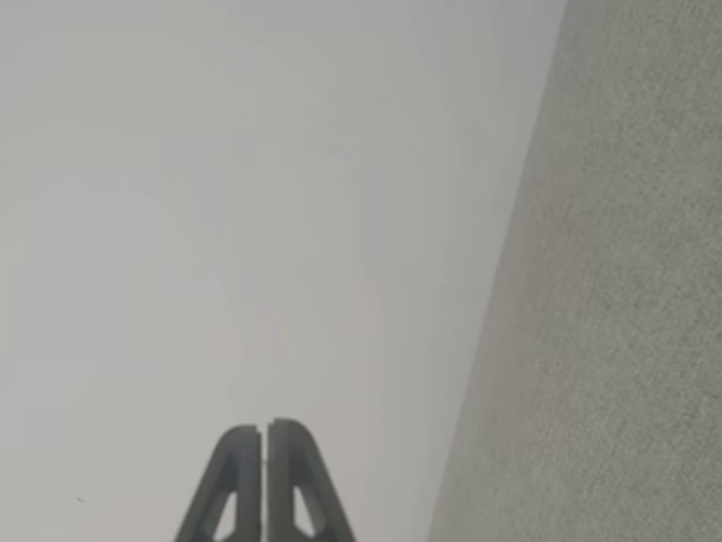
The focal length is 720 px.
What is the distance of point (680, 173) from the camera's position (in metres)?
0.24

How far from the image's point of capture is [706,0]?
240 mm

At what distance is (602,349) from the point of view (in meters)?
0.28

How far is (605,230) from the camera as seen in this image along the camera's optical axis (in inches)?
11.37

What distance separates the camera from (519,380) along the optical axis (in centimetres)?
36.1

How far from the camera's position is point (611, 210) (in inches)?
11.26

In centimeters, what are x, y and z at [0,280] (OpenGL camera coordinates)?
(-26.7, -0.7, -51.0)

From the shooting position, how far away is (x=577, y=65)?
1.117 ft

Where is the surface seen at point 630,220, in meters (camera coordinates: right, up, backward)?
(0.093, 0.017, -0.272)

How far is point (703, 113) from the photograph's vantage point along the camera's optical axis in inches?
9.23

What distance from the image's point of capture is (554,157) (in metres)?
0.35
